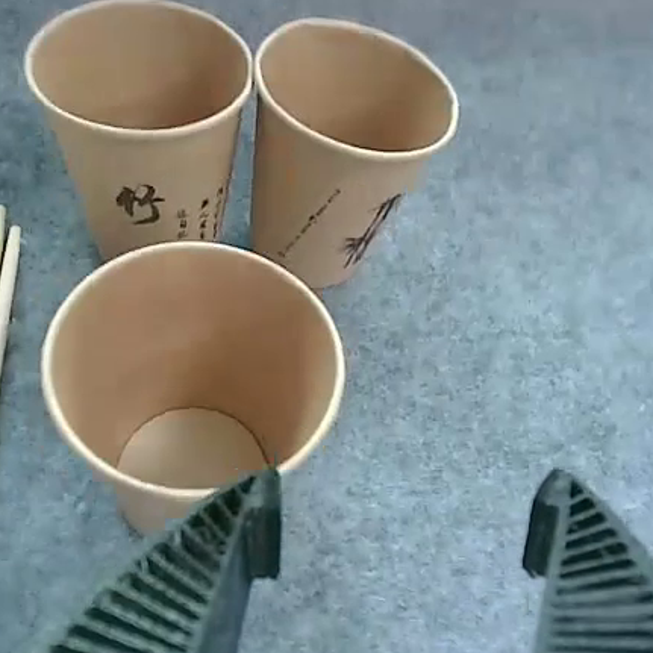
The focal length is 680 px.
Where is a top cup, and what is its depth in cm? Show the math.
Position in the image: (356, 106)
Endpoints: (251, 235), (395, 38)
Size in pixels = sqrt((395 - 251)^2 + (235 - 38)^2) = 244 px
Actual size: about 9.8 cm
Depth = focal length * actual size / size in pixels = 680 * 9.8 / 244 = 27.3 cm
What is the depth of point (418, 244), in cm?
32.7
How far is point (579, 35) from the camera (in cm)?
43.1
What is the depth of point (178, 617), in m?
0.090
